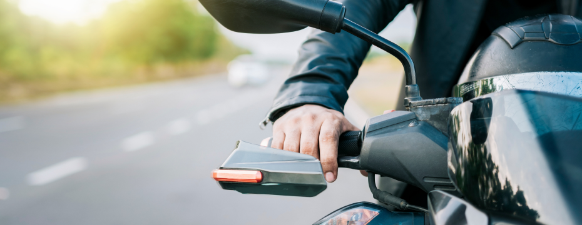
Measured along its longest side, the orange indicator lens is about 7 cm.
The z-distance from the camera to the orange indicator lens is 69 cm.
